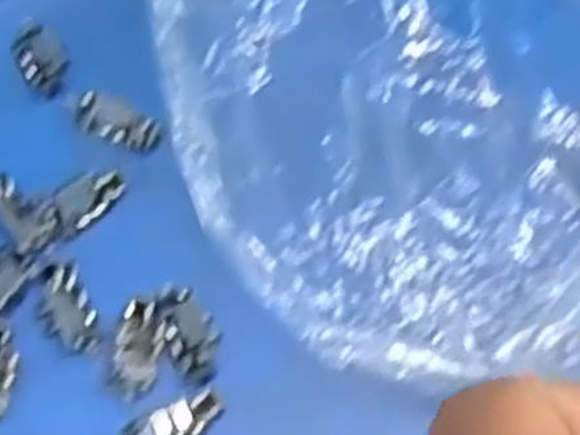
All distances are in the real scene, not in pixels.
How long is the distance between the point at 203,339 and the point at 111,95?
3.02 inches

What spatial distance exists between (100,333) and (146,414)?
23 mm

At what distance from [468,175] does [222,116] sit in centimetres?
7.3

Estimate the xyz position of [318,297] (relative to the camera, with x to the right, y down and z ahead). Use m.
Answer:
(0.007, 0.020, 0.252)

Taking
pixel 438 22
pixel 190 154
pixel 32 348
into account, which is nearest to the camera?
pixel 32 348

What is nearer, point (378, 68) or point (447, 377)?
point (447, 377)

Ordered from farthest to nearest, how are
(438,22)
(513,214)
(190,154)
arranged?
(438,22)
(513,214)
(190,154)

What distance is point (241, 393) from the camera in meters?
0.229

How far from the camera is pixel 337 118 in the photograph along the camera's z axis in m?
0.280

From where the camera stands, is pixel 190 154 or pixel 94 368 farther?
pixel 190 154

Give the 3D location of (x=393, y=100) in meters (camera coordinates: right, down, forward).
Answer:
(0.030, -0.034, 0.295)

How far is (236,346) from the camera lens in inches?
9.24

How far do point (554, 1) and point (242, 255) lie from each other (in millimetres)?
122

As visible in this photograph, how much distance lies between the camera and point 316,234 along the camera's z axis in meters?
0.262

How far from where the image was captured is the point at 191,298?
239 mm

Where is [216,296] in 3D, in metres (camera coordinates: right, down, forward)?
(-0.018, 0.019, 0.241)

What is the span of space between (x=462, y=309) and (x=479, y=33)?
0.092 m

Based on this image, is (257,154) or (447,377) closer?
(447,377)

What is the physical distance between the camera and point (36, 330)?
0.747ft

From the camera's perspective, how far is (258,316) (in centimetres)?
23.9

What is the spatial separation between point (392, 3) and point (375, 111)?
3.8 centimetres

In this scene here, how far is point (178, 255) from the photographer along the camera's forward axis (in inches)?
9.66

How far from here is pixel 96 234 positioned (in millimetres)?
247
